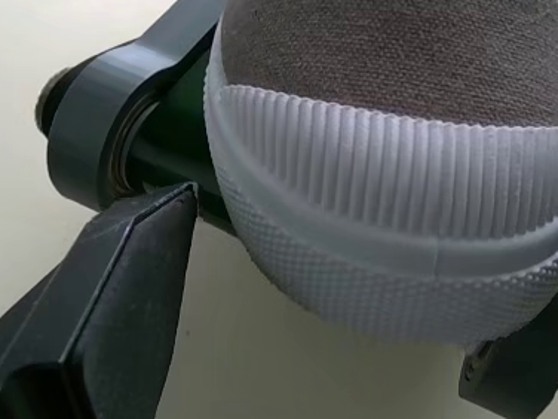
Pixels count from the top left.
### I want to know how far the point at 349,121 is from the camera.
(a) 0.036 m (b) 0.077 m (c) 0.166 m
b

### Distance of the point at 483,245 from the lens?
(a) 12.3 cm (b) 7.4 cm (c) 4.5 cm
b

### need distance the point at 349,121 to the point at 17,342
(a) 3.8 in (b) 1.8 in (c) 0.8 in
b

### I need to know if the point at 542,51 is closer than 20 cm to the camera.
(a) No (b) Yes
b

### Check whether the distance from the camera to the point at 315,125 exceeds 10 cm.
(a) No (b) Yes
a

